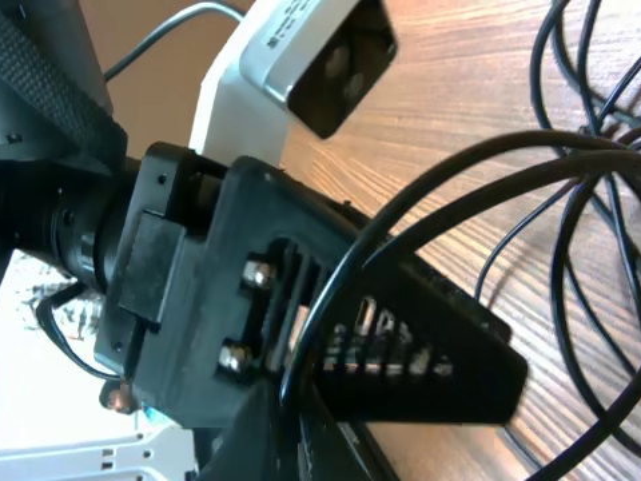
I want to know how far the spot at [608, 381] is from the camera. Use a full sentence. From the look of it, the spot at [608, 381] is 21.3 cm from the camera.
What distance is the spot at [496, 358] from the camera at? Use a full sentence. Relative to the camera, the spot at [496, 358] sits at a depth of 9.5 cm.
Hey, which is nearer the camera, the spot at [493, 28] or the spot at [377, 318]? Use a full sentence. In the comparison between the spot at [493, 28] and the spot at [377, 318], the closer to the camera is the spot at [377, 318].
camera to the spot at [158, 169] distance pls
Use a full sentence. The spot at [158, 169] lies at roughly 11.0 cm from the camera.
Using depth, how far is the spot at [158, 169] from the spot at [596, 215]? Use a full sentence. The vector from the spot at [158, 169] to the spot at [596, 215] has a length of 20.7 cm.
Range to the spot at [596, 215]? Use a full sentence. From the lens, the spot at [596, 215] is about 22.0 cm away.
